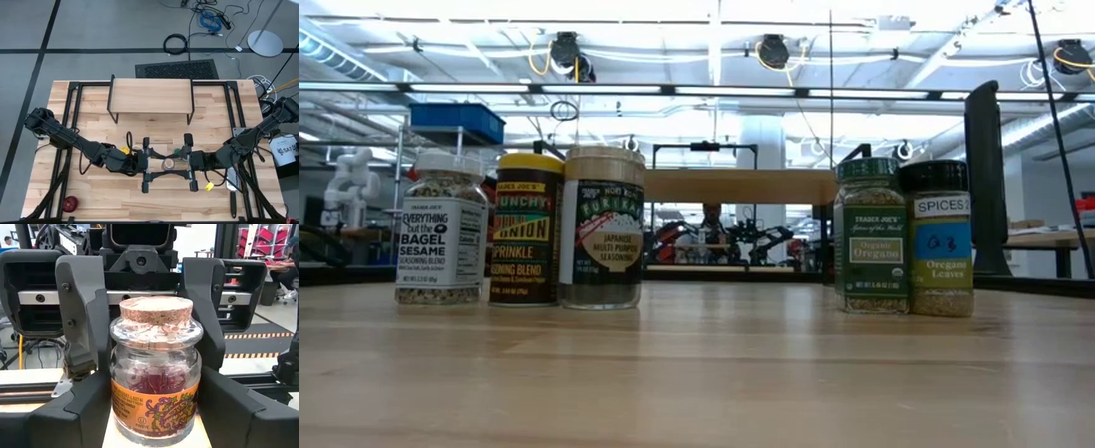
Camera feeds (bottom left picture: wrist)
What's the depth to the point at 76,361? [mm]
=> The point at 76,361 sits about 494 mm away.
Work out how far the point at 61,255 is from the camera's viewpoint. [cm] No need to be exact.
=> That's 12 cm.
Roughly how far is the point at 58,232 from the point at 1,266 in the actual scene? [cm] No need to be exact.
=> Best guess: 29 cm.
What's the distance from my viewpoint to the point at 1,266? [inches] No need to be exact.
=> 5 in.
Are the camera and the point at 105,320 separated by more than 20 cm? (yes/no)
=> No
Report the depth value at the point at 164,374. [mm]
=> Close to 75 mm.
